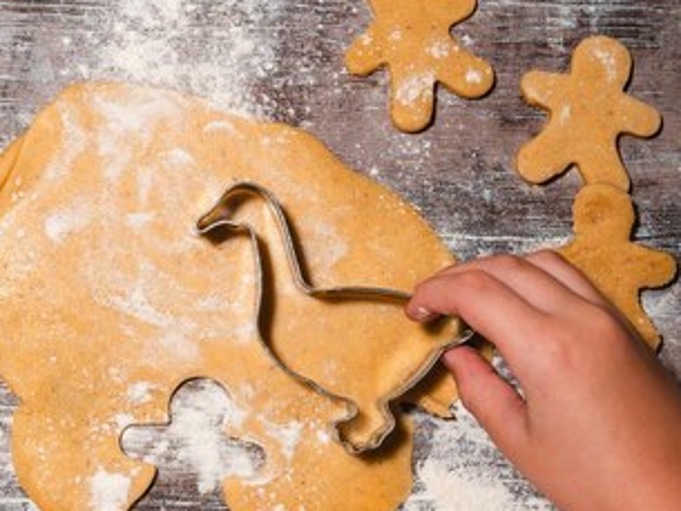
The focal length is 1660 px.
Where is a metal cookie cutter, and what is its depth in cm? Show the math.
Pixel: (338, 320)
Edge pixels: (219, 199), (400, 396)
Size in pixels = sqrt((400 - 219)^2 + (396 - 199)^2) = 268 px
Real size: about 12.2 cm
Depth = focal length * real size / size in pixels = 1660 * 12.2 / 268 = 75.6 cm
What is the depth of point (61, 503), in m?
0.757
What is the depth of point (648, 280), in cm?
76.5
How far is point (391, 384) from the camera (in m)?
0.762
